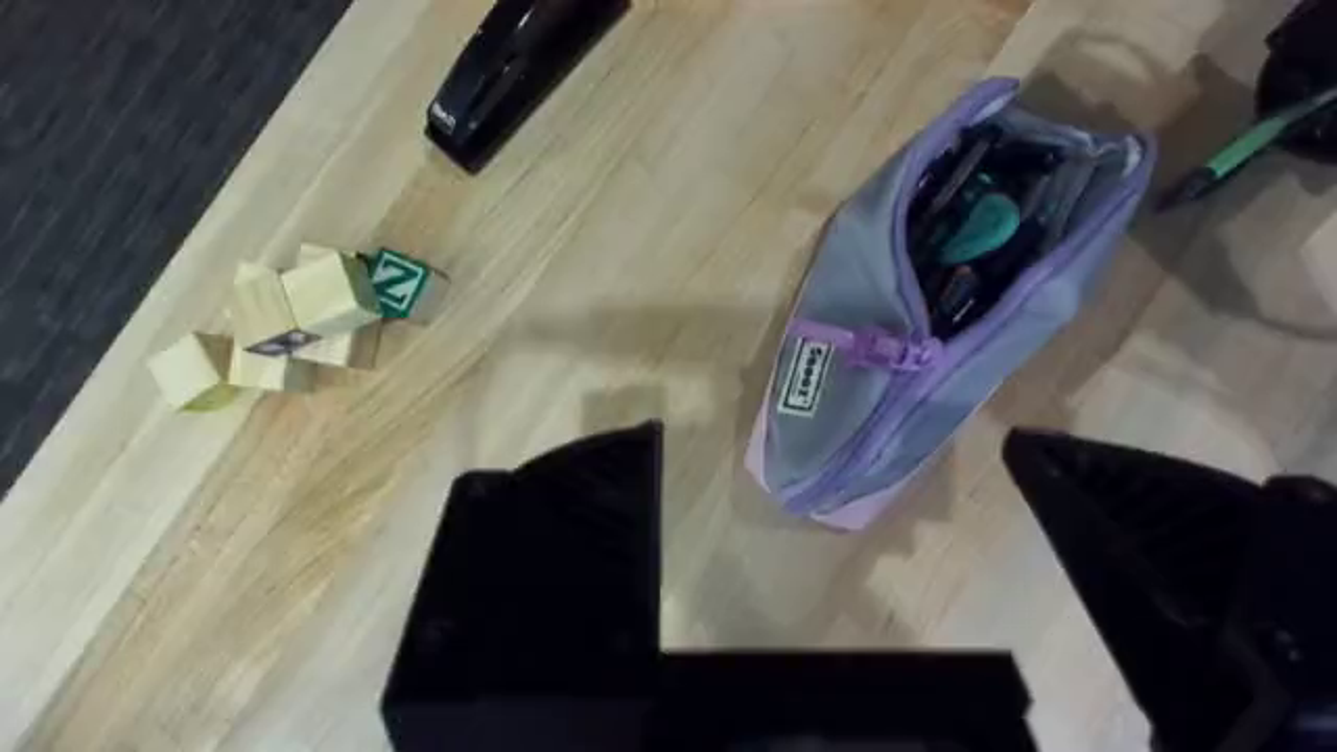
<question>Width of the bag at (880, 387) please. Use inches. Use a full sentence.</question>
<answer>From the image, the width of the bag at (880, 387) is estimated at 4.1in.</answer>
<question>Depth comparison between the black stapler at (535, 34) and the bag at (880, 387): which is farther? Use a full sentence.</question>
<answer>Of the black stapler at (535, 34) and the bag at (880, 387), the one farther from the camera is the black stapler.</answer>
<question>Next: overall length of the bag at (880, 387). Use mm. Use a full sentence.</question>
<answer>Measured along its longest side, the bag at (880, 387) is about 221mm.</answer>
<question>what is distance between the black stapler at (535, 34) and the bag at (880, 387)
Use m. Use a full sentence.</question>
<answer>The actual distance between the black stapler at (535, 34) and the bag at (880, 387) is close to 0.242m.</answer>
